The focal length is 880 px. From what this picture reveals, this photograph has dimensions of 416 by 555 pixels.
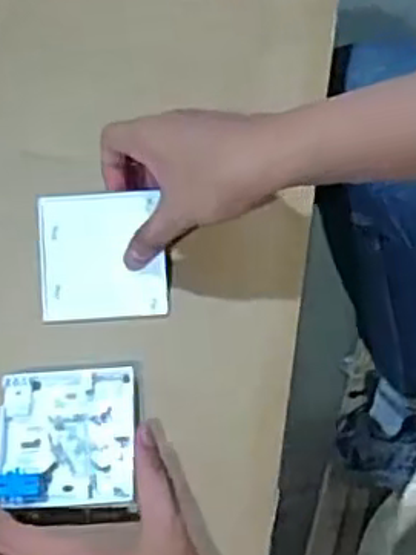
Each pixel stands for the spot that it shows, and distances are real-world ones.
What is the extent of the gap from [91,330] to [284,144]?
187 mm

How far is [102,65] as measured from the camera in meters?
0.68

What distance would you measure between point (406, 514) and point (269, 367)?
0.42 m

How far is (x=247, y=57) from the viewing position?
675mm

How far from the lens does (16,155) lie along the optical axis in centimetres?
64.9

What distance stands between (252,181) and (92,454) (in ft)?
0.64

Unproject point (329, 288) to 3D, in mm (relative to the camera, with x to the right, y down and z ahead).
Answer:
(173, 15, 1254)

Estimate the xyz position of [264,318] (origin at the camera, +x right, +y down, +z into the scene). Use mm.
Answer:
(39, 27, 603)

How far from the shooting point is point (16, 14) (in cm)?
69.6

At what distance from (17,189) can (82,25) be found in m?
0.15

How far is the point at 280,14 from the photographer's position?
69.0 cm

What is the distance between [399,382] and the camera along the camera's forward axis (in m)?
1.02

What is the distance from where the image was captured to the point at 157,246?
23.14 inches

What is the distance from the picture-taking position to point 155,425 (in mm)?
578

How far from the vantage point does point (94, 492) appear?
54.5cm

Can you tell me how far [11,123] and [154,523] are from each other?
319mm

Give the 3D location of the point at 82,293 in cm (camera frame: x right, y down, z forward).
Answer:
(-8.6, 1.1, 60.1)

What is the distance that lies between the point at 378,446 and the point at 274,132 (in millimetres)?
685
